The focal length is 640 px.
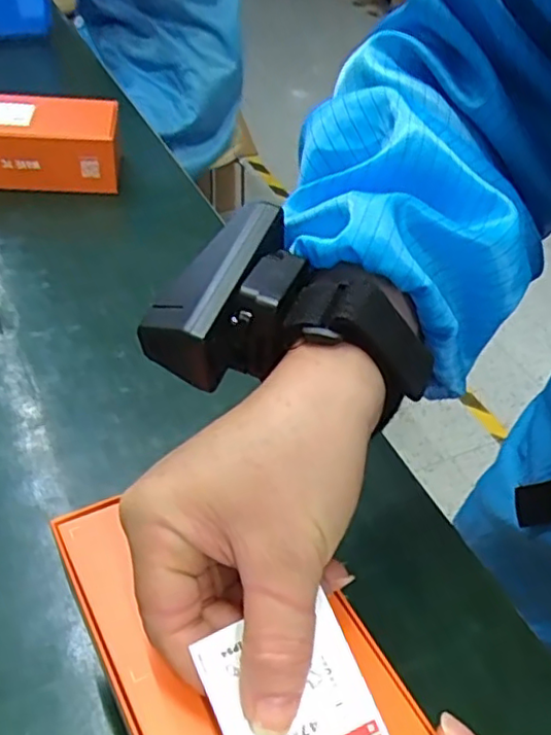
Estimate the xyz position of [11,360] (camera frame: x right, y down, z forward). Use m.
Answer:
(-0.200, -0.003, 0.487)

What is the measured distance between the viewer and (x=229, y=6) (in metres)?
1.268

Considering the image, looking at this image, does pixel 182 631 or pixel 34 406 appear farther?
pixel 34 406

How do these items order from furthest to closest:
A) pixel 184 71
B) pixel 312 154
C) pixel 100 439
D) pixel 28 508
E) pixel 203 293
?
pixel 184 71 > pixel 100 439 > pixel 28 508 > pixel 312 154 > pixel 203 293

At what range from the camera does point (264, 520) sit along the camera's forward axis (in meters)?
0.186

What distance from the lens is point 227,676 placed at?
0.190m

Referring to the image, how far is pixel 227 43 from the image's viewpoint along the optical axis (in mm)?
1340

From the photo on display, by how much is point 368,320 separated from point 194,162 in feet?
4.070

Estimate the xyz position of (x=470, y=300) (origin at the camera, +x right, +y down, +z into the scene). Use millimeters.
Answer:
(75, -25, 253)

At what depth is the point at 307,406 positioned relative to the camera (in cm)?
20.1

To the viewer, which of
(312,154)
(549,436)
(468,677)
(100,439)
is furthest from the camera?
(549,436)

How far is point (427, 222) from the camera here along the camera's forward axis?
0.235m

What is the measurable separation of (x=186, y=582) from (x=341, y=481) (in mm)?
57

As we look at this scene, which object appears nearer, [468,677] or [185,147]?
[468,677]

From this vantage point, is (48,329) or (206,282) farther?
(48,329)

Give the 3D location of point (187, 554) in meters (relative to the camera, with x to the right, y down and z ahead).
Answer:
(-0.027, 0.058, 0.191)

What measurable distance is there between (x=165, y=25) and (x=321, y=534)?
1261 millimetres

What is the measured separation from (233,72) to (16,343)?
96.7cm

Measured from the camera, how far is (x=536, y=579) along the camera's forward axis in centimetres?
49.9

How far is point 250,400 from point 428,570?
0.217 meters

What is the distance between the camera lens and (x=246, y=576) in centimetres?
18.6

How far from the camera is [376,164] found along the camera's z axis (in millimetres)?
241

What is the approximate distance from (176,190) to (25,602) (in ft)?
1.572
